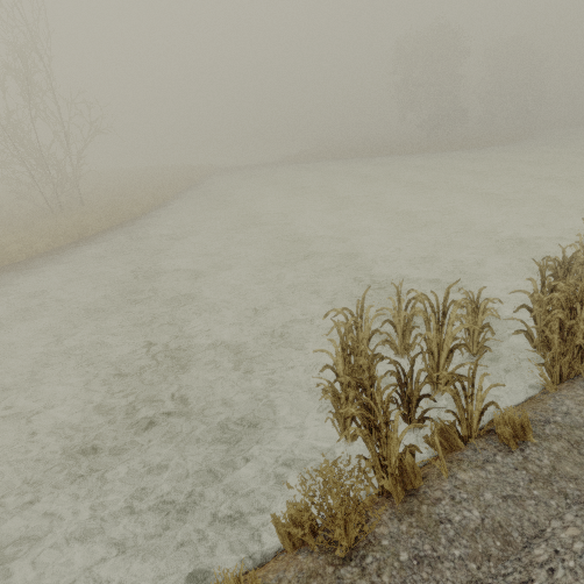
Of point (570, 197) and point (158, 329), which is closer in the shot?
point (158, 329)

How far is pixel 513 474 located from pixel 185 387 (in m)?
5.11

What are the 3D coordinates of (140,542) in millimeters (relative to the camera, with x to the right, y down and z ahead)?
(-1666, 2748, 4507)

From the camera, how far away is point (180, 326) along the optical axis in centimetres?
888

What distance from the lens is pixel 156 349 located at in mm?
8086

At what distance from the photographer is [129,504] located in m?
4.95

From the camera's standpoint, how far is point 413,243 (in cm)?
1236

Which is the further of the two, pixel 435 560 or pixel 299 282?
pixel 299 282

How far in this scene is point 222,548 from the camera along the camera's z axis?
431 cm

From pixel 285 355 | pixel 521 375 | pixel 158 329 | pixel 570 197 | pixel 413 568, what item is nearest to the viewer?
pixel 413 568

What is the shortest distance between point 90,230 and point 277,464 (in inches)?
621

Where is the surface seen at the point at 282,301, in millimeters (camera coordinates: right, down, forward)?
(-232, 210, 9449)

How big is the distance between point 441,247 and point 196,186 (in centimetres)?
2198

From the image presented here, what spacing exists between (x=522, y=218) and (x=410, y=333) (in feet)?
34.9

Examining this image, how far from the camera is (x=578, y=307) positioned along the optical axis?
15.5 ft

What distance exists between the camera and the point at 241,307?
370 inches

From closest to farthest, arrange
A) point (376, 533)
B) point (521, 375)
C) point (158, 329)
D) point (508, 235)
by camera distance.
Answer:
point (376, 533), point (521, 375), point (158, 329), point (508, 235)

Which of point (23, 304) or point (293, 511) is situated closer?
point (293, 511)

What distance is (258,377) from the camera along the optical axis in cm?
686

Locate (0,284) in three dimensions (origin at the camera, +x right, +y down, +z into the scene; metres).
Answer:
(-9.33, -0.32, 12.57)

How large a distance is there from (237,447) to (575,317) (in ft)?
16.3

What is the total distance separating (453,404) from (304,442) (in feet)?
7.61
